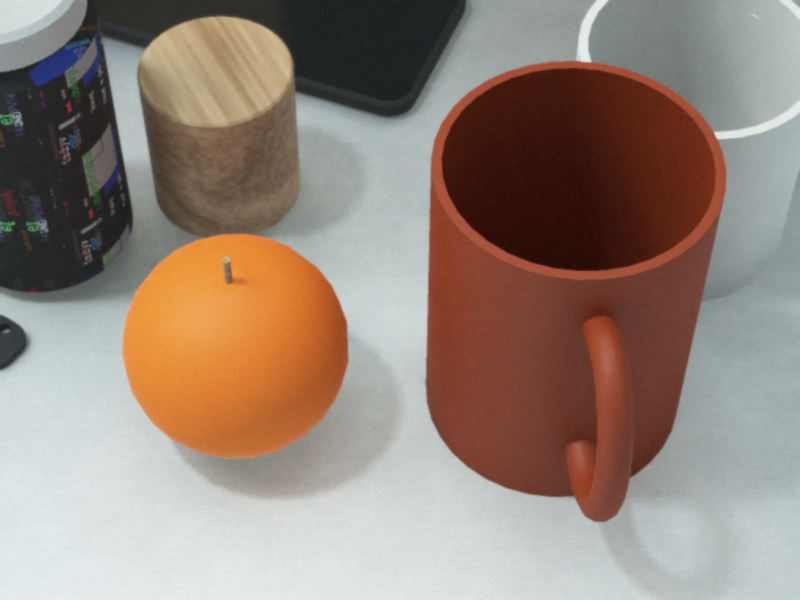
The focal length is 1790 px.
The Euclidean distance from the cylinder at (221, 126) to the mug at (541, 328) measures 5.8in.
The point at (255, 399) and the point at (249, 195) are 4.2in apart.
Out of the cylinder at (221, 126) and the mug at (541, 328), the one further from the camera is the cylinder.
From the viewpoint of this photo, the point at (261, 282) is 21.2in away.
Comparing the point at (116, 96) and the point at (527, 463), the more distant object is the point at (116, 96).
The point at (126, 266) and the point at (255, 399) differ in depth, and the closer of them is the point at (255, 399).
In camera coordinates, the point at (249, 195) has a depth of 24.3in.
